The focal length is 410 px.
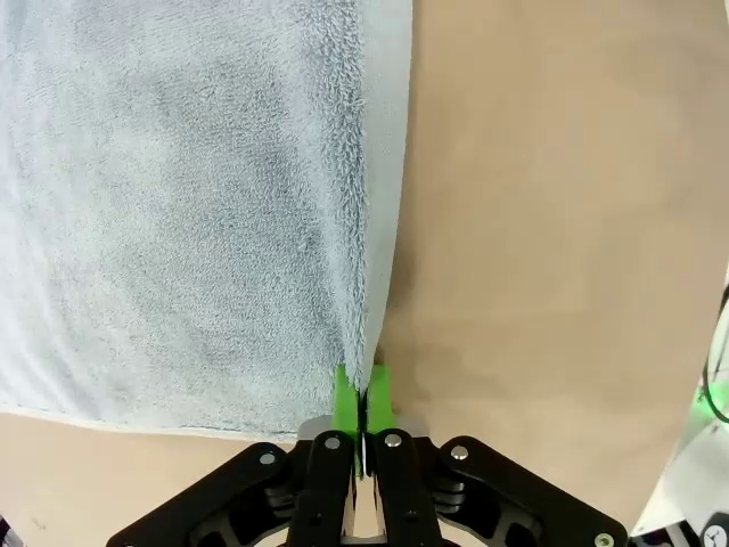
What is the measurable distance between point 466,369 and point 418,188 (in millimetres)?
71

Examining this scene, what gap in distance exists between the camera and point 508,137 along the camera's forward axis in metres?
0.12

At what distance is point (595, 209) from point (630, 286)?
3.6cm

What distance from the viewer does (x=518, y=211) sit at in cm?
13.0

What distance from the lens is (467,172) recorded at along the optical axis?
0.13 metres

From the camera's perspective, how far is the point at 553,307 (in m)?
0.14

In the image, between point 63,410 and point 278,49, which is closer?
point 278,49

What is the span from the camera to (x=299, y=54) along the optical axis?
4.57 inches

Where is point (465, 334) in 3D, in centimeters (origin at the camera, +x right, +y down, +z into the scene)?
(3.8, 1.9, 14.8)

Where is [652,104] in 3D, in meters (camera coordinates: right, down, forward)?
(0.103, -0.063, 0.111)

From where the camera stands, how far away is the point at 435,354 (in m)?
0.15

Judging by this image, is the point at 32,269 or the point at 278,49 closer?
the point at 278,49

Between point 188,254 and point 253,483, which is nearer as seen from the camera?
point 253,483

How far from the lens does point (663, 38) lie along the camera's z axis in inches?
3.99

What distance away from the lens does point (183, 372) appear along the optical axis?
16.4cm

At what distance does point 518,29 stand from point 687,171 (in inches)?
3.28

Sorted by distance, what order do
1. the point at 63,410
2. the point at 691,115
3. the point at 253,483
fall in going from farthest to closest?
the point at 63,410, the point at 691,115, the point at 253,483

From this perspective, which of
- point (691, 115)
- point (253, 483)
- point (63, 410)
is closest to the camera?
point (253, 483)

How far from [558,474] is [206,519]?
0.17 m

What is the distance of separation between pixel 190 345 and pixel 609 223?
16.9 centimetres

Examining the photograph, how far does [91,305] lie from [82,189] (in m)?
0.05

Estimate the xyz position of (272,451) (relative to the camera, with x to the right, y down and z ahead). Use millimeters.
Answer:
(-23, 44, 99)

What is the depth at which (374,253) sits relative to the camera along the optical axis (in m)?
0.13
